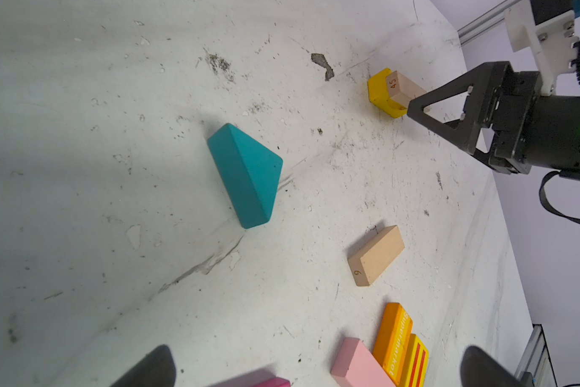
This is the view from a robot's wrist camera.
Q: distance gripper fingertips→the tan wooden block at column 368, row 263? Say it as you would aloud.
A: Sixteen centimetres.
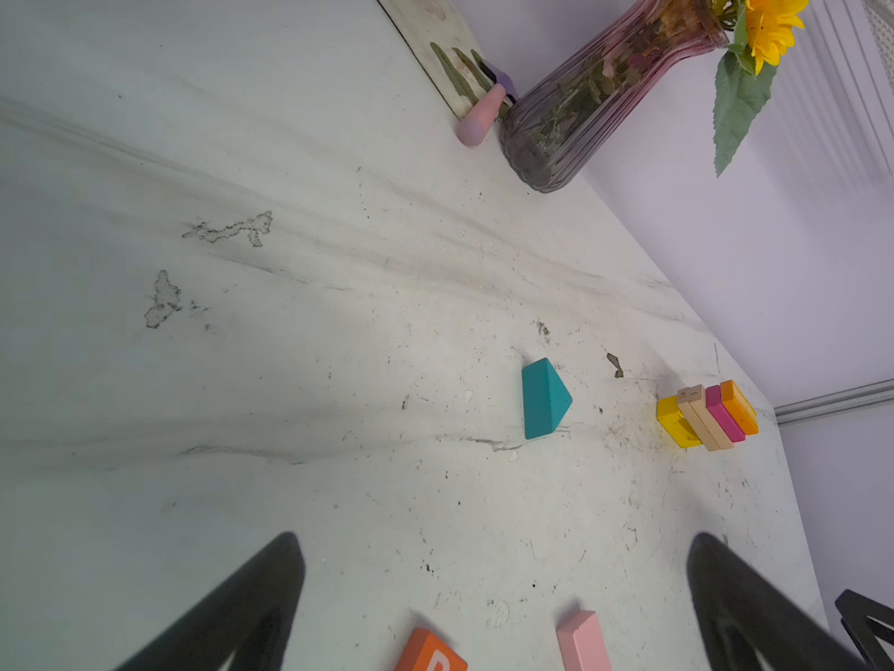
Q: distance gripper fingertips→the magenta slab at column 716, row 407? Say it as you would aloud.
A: Forty-one centimetres.
